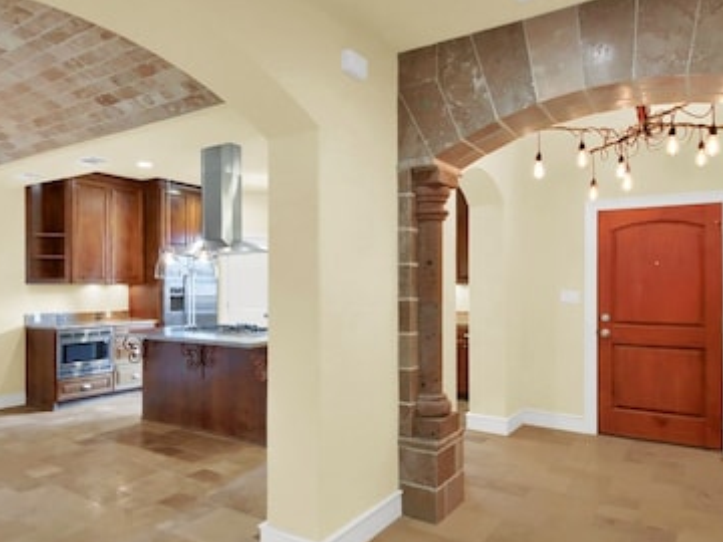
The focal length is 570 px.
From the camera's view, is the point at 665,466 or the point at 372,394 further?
the point at 665,466

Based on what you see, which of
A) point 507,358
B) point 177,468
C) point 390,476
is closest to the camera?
point 390,476

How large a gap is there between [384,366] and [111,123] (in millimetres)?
2689

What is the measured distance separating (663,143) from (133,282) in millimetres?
6067

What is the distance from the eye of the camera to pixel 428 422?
3.36m

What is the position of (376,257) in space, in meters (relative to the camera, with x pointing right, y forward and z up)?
(0.07, 3.21, 0.07)

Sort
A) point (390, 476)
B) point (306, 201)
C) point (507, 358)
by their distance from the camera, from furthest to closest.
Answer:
point (507, 358), point (390, 476), point (306, 201)

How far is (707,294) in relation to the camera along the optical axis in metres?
4.97

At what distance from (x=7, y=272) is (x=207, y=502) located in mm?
4446

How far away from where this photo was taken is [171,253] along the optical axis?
6.50 meters

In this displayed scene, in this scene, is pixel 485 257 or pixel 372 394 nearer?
pixel 372 394

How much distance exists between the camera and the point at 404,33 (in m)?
3.17

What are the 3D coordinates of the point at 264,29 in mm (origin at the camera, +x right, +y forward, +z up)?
(-420, 2418, 1022)

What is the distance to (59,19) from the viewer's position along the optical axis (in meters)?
2.79

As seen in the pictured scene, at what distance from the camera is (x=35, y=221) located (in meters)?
6.46

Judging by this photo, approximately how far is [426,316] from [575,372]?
8.87 feet

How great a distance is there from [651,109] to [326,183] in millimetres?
3346

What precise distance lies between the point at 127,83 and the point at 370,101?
1.55 m

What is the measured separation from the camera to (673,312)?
201 inches

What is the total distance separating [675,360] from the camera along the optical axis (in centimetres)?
510

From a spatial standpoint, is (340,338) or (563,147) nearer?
(340,338)

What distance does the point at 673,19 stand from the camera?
8.98 feet

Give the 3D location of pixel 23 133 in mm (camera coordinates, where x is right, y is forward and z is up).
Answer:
(-2707, 4351, 1099)
